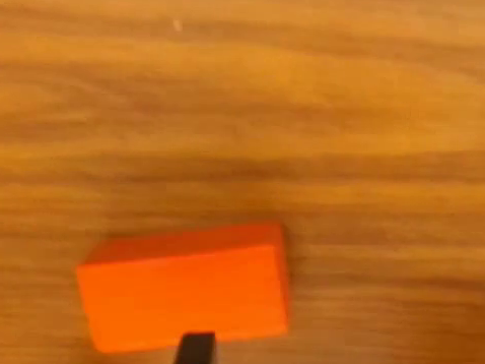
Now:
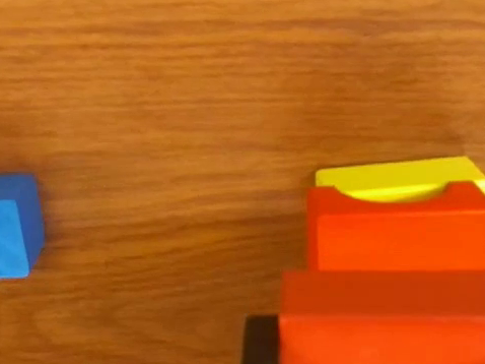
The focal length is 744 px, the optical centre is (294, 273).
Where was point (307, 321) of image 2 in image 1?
out of view
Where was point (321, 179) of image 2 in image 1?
out of view
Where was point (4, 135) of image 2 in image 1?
out of view
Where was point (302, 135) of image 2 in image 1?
out of view
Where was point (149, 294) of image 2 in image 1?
out of view
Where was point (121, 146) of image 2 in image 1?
out of view
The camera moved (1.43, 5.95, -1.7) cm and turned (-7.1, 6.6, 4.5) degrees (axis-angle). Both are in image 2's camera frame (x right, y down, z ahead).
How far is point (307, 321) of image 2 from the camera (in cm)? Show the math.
Match in image 1: out of view, so can't triangulate
Estimated depth ≈ 15.5 cm
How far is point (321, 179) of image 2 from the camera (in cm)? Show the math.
Match in image 1: out of view, so can't triangulate
Estimated depth ≈ 28.6 cm
